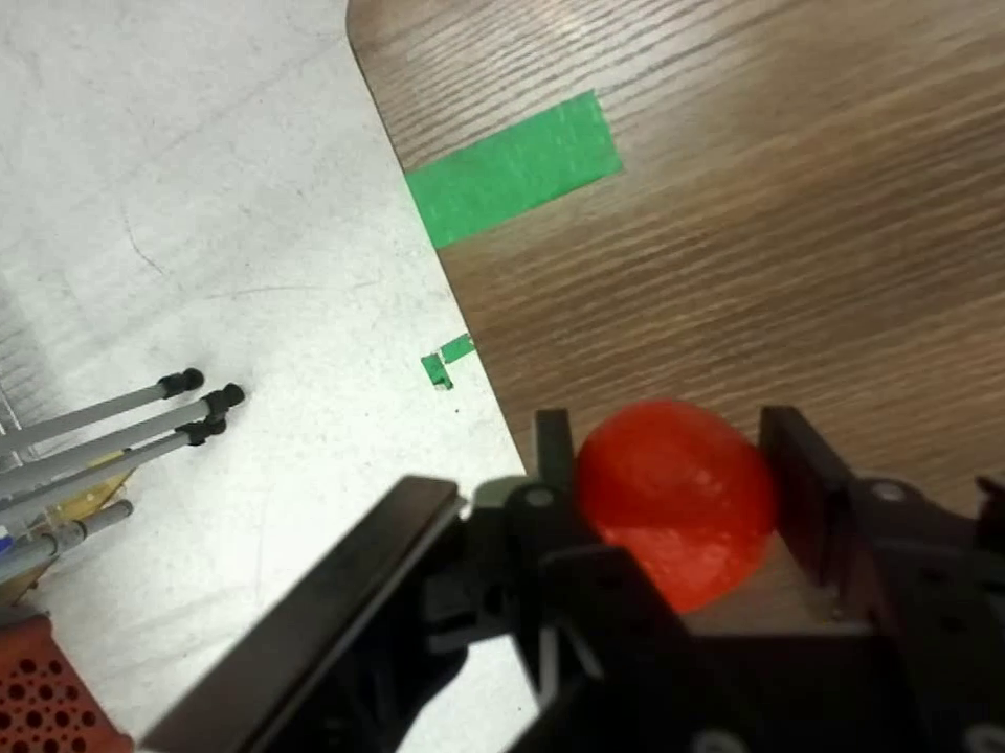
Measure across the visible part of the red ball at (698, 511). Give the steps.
True size: about 4.2 cm
Opposite edges: (606, 419), (756, 569)
Apparent size = sqrt((756 - 606)^2 + (569 - 419)^2) = 212 px
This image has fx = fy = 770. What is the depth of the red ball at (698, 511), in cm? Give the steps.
Depth = focal length * true size / apparent size = 770 * 4.2 / 212 = 15.3 cm
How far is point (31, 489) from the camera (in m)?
0.726
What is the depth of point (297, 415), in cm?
93.3
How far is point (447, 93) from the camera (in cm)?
21.6
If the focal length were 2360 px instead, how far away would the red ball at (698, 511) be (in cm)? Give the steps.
Depth = focal length * true size / apparent size = 2360 * 4.2 / 212 = 46.8 cm
